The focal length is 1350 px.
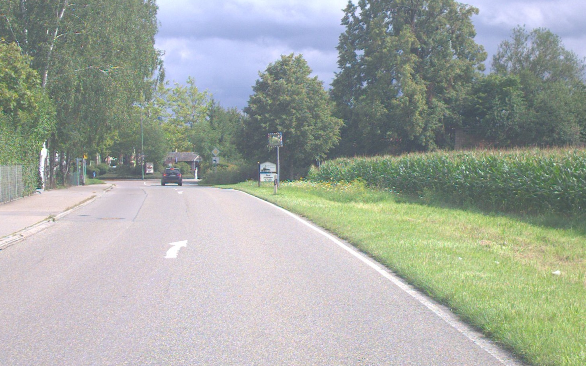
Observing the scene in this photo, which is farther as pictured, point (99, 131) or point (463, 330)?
point (99, 131)

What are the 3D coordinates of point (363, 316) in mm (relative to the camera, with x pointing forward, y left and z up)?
(13988, -730, -1370)

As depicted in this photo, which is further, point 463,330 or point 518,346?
point 463,330

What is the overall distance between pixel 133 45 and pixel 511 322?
58750 millimetres

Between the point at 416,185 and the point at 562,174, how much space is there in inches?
970

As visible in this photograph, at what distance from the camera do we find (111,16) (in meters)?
68.4

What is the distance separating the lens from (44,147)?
175 feet

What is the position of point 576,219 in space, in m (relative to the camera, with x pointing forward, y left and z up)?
(32.83, -6.86, -0.86)

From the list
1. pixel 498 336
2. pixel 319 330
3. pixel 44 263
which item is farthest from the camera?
pixel 44 263

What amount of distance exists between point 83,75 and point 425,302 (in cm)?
5139

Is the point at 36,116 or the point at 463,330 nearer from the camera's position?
the point at 463,330

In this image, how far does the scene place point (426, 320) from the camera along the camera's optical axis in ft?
45.0

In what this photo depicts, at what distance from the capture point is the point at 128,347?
11441 mm

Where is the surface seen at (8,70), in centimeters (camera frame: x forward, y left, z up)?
(4147, 871, 342)

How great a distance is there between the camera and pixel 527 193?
40893mm

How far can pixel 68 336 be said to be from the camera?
1221cm

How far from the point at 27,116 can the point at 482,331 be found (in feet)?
121

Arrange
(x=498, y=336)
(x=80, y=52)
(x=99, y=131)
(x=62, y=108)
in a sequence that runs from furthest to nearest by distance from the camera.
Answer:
(x=99, y=131), (x=80, y=52), (x=62, y=108), (x=498, y=336)

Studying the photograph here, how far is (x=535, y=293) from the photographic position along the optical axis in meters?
15.7

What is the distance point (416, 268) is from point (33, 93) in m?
30.7

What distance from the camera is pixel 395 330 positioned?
42.0 ft

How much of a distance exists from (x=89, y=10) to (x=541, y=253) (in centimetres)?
4604

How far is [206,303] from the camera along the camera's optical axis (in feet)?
50.0
